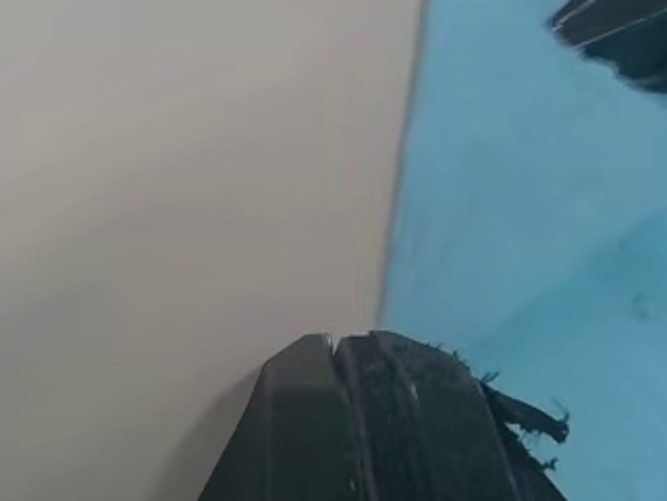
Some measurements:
in the picture how much farther away the point at 493,111 is than the point at 505,425
Use millimeters.
approximately 60 mm
So how far away from us is the point at 614,475 in this picture (millimeters)?
approximately 96 mm
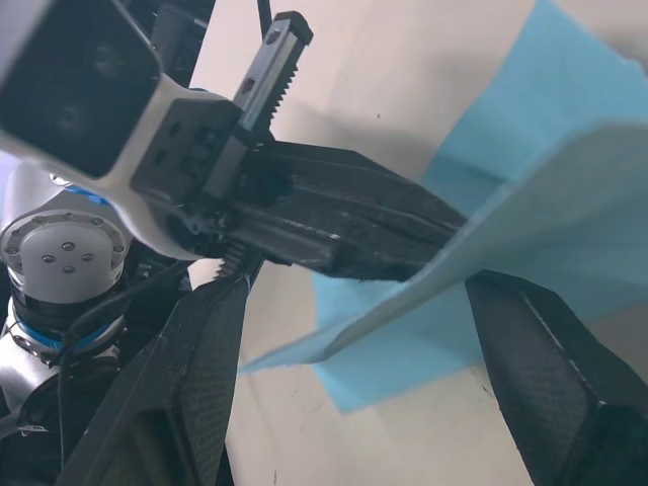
in the picture how much farther away the point at 34,371 is than the point at 275,224
Use millimeters.
approximately 139 mm
So how far away from us is the point at 168,105 in this picture (millimeters)?
approximately 115 mm
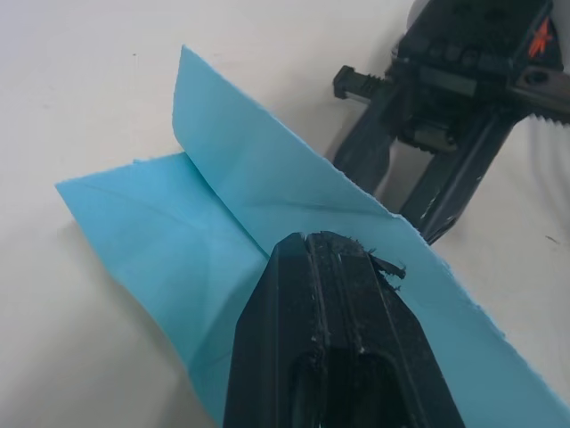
in the picture how much farther away the point at 208,250 is than the point at 368,271
Use millimeters.
approximately 40 mm
So how far away from us is the point at 135,255 in this picture (millimeters)?
approximately 102 mm
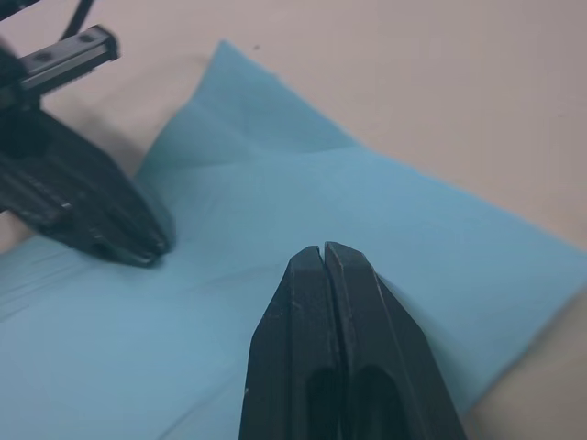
in the picture how much farther away the point at 188,104 is than the point at 109,232
Use millimeters.
approximately 55 mm
So how far away from us is the point at 539,296 in this picture (millimeters)?
approximately 80 mm
